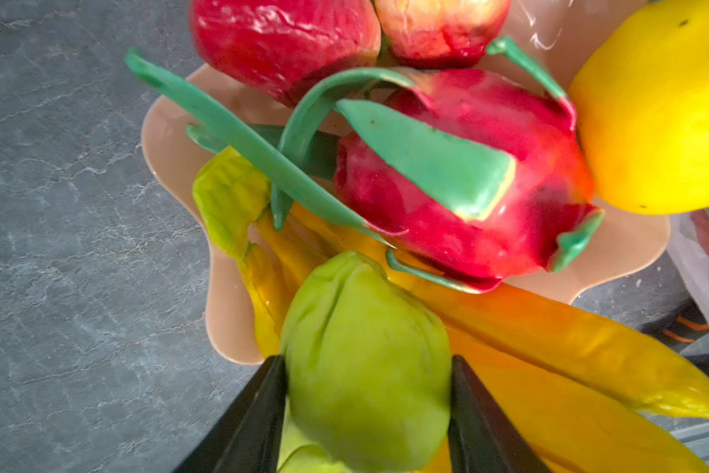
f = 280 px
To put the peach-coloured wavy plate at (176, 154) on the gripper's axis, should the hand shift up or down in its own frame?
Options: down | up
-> up
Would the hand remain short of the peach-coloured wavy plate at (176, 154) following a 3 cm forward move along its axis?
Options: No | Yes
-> Yes
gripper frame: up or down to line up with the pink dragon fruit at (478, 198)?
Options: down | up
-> up
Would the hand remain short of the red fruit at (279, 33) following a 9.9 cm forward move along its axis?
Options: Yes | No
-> No
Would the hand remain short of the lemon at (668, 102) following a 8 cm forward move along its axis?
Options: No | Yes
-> No
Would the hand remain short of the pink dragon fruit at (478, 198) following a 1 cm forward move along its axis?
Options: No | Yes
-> Yes
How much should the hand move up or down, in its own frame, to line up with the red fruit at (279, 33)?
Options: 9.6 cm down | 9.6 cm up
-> 9.6 cm up
